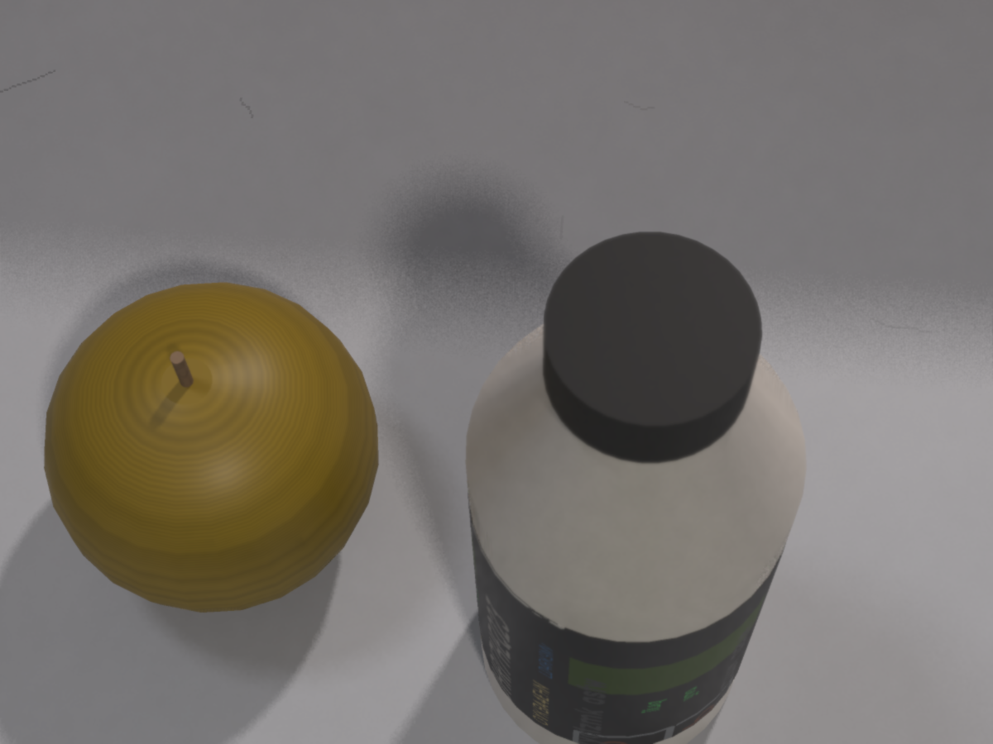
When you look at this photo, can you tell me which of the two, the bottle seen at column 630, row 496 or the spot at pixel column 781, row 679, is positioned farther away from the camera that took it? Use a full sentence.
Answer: Comparing the bottle seen at column 630, row 496 with the spot at pixel column 781, row 679, the object at greater depth is the spot at pixel column 781, row 679.
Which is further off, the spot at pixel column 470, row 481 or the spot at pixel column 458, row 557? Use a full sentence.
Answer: Of the two, the spot at pixel column 470, row 481 and the spot at pixel column 458, row 557, the farther is the spot at pixel column 458, row 557.
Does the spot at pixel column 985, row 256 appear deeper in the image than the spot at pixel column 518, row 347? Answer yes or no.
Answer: yes
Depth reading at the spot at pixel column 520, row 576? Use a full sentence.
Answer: The depth of the spot at pixel column 520, row 576 is 276mm.
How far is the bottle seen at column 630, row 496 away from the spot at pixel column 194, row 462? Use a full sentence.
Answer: The bottle seen at column 630, row 496 and the spot at pixel column 194, row 462 sit about 104mm from each other.
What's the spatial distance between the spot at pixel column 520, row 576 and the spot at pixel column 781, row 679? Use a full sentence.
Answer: The segment joining the spot at pixel column 520, row 576 and the spot at pixel column 781, row 679 has a length of 112mm.
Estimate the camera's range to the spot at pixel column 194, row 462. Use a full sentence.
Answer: Along the camera's viewing axis, the spot at pixel column 194, row 462 is 327mm out.
